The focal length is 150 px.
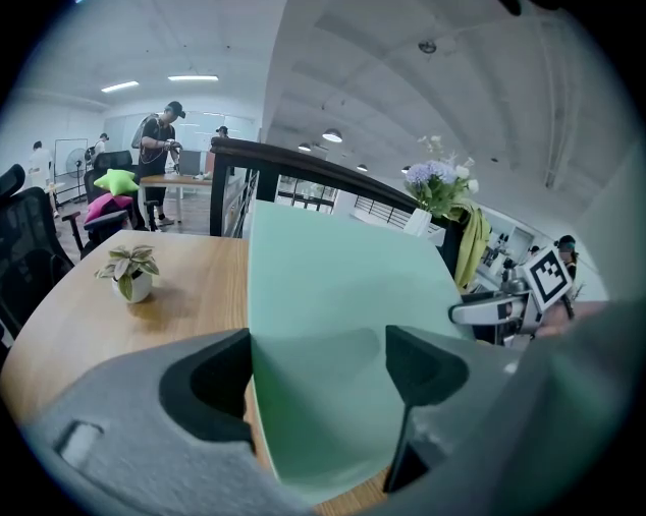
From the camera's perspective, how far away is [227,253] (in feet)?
1.028

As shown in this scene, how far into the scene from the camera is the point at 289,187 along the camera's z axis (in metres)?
6.536

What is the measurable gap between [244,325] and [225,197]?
42.7 cm

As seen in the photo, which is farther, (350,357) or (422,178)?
(422,178)

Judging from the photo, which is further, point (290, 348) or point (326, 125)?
point (326, 125)

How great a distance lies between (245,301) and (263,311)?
169mm

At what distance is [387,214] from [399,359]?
6685 mm

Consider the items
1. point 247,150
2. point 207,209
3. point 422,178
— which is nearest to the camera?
point 422,178

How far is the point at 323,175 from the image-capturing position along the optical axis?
1.524ft

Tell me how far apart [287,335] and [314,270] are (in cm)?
4.3

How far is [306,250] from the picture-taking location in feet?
0.336

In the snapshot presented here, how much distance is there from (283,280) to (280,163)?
43.6cm

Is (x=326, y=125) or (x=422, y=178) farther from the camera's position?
(x=326, y=125)

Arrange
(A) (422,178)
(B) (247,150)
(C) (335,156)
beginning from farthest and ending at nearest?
(C) (335,156)
(B) (247,150)
(A) (422,178)

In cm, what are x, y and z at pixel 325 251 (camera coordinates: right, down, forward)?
(0.2, -0.4, 10.5)

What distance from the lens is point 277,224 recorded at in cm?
10.5

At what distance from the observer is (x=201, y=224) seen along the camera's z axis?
2.057 metres

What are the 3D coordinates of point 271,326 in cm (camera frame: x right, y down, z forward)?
(-2.8, 3.7, 7.7)

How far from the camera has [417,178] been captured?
0.310 meters

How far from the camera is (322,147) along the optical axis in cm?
549.2

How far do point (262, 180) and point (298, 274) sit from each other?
43.3 centimetres

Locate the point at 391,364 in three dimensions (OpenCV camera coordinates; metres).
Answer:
(0.040, 0.062, 0.075)

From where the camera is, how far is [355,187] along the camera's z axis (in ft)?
1.732
